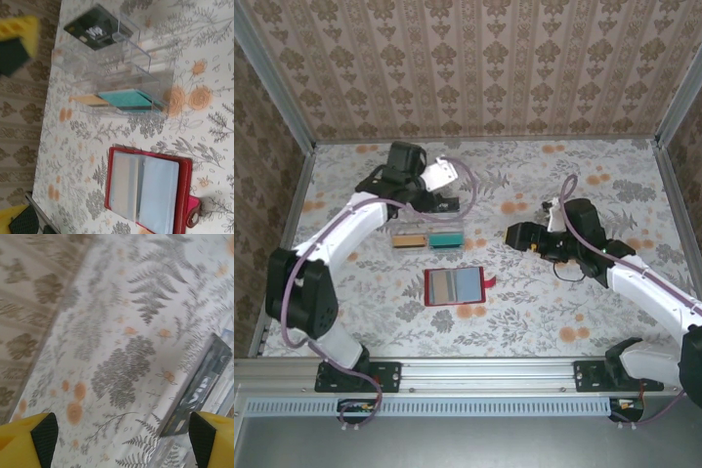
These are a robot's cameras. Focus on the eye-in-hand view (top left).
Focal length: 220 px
Lateral offset direction of the tan card at pixel (x=88, y=100) relative to the TCP: left or right?
left
tcp to the red wallet at pixel (x=149, y=192) along the approach axis, how far
In millimetres, please. Leave out the unit.
157
Can you tell how far the teal card at pixel (x=127, y=99) is from the camera (millimetres)? Leave out the unit.
288
What is the forward (approach-axis) distance from the jaw tips to the tan card at pixel (x=88, y=100) (millimetres)? Leave out the unit.
290
What's the left-right separation from the fingertips to the teal card at pixel (x=127, y=99) (millimetres)?
left: 12
left or right of the jaws: the red wallet at pixel (x=149, y=192)
right
